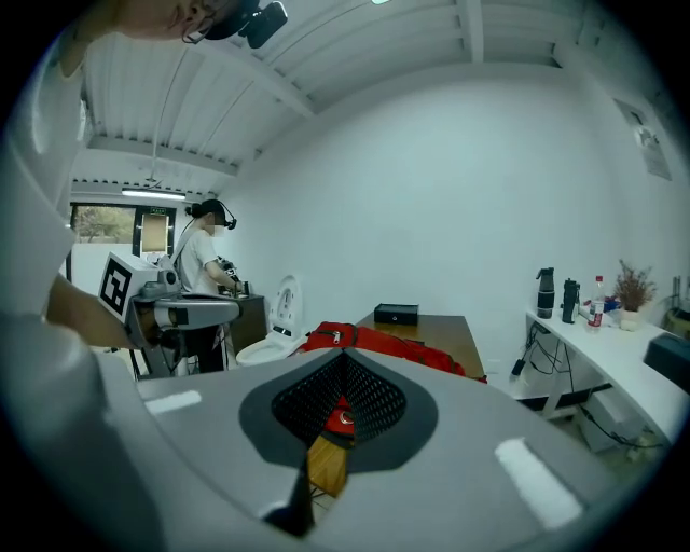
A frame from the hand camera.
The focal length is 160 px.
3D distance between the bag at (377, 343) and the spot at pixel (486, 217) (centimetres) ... 91.9
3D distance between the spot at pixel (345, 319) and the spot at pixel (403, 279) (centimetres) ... 53.9
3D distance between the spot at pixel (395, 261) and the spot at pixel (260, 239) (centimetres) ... 158.8
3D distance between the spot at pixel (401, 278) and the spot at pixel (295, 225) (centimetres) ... 105.8
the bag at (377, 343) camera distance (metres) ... 0.411
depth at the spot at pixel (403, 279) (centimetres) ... 99.5
